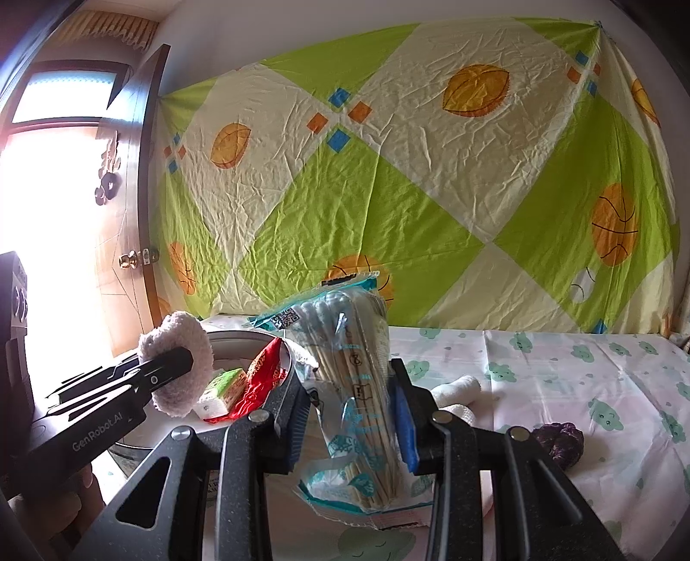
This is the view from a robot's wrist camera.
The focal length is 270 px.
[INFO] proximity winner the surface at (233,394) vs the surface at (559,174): the surface at (233,394)
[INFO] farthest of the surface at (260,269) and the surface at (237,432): the surface at (260,269)
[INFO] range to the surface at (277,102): 45.7 centimetres
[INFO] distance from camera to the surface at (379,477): 8.5 centimetres
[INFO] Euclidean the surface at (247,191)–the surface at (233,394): 45.6 centimetres
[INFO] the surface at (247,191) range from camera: 53.9 centimetres
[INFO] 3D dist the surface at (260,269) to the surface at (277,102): 39.3 centimetres
